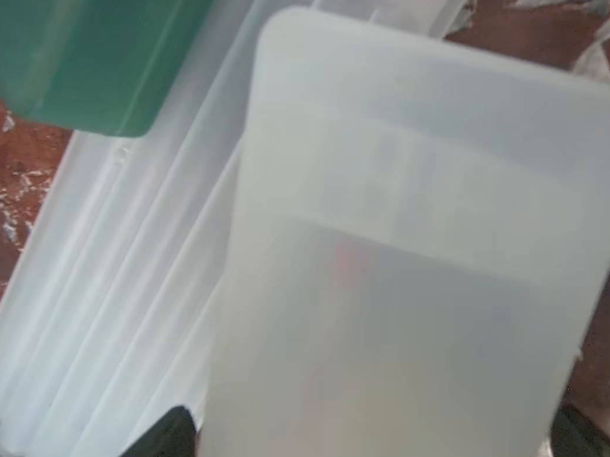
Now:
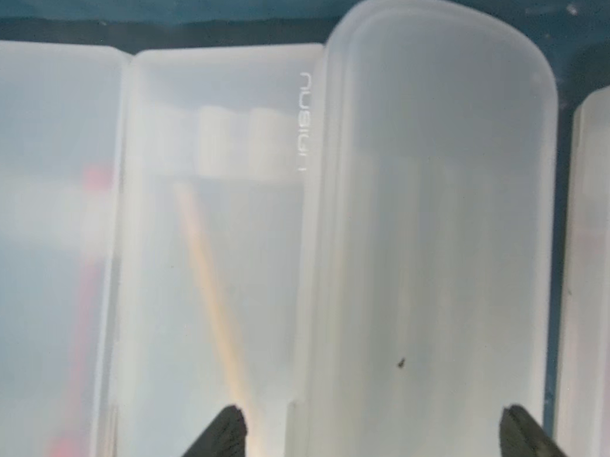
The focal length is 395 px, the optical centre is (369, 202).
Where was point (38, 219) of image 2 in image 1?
out of view
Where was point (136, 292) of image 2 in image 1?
out of view
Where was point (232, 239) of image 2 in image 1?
out of view
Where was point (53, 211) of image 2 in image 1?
out of view
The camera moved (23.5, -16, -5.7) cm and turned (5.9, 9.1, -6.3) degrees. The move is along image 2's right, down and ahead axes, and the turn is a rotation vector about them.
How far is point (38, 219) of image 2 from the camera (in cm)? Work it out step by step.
Match in image 1: out of view, so can't triangulate
Estimated depth: about 13.2 cm
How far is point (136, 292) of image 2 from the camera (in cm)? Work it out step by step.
Match in image 1: out of view, so can't triangulate
Estimated depth: about 12.7 cm
